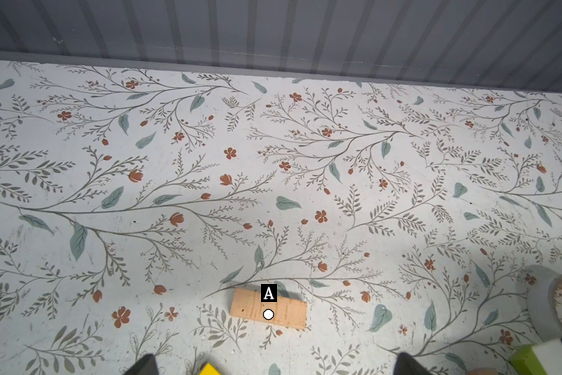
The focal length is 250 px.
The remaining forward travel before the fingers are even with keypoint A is 12.4 centimeters.
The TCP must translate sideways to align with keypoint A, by 0.4 centimeters to the left.
